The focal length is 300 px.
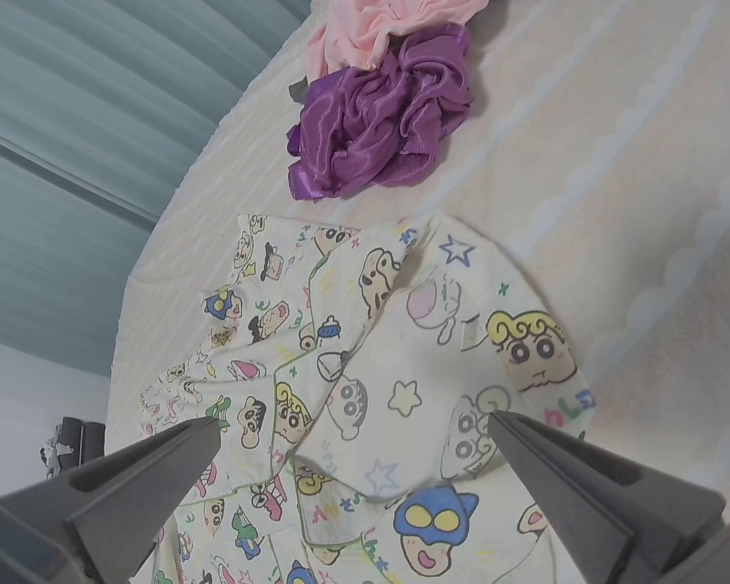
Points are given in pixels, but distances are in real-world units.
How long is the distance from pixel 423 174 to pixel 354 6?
0.193 m

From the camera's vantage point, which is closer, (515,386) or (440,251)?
(515,386)

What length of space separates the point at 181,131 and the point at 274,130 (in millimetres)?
1022

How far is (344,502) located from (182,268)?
591mm

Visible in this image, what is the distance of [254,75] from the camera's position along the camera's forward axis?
42.80 inches

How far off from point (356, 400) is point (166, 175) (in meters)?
1.550

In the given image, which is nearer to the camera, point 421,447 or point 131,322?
point 421,447

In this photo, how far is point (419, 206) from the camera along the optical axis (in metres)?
0.223

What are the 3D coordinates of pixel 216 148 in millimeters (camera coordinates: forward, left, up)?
(806, 469, 452)

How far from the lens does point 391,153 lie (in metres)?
0.236

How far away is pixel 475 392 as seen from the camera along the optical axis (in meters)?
0.149

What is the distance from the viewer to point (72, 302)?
1.360 m

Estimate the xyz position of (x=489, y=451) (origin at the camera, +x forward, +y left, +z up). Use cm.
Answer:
(12.8, -6.0, -7.6)

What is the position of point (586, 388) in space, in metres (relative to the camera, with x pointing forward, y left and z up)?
(0.112, -0.099, -0.044)

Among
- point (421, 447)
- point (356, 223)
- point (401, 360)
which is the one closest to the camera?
point (421, 447)

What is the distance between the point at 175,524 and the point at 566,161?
1.854 feet

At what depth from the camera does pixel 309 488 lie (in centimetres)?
18.7

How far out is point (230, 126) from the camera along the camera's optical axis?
78.6cm

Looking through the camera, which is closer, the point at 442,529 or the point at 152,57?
the point at 442,529

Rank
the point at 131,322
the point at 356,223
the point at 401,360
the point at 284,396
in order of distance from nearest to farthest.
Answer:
the point at 401,360 → the point at 284,396 → the point at 356,223 → the point at 131,322

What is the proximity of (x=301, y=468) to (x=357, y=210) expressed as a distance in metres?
0.222

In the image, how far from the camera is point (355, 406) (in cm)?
20.2

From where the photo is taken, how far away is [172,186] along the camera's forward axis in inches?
49.87
